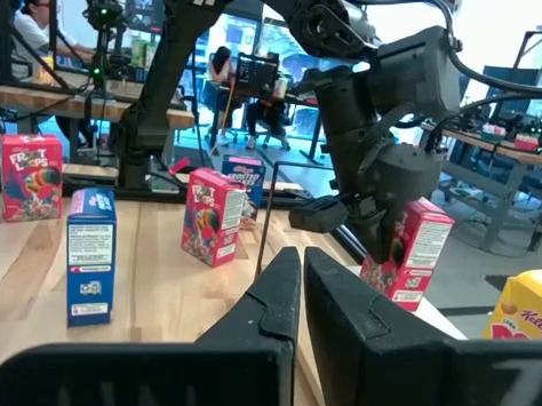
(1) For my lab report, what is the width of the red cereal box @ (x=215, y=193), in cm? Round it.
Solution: approx. 8 cm
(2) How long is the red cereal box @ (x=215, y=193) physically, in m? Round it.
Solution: approx. 0.13 m
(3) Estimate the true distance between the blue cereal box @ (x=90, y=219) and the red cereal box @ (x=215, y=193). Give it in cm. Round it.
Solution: approx. 19 cm
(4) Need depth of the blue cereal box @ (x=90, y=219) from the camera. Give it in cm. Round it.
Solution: approx. 34 cm
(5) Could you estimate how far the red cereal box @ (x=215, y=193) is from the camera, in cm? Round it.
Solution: approx. 50 cm
